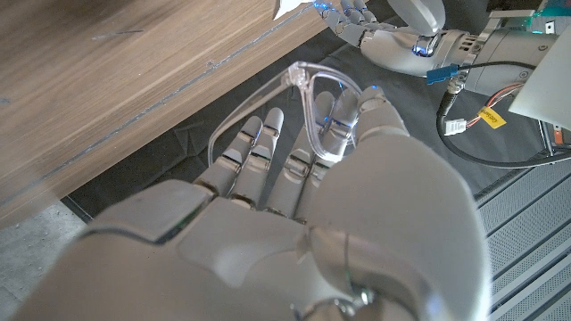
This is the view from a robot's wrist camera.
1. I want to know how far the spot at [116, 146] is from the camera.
~43.2 centimeters
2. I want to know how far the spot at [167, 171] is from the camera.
~63.6 centimeters
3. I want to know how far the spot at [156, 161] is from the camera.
~62.5 centimeters
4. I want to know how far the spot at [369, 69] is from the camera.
~65.5 centimeters
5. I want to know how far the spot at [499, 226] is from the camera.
~82.5 centimeters
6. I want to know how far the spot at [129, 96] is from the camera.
~26.4 centimeters
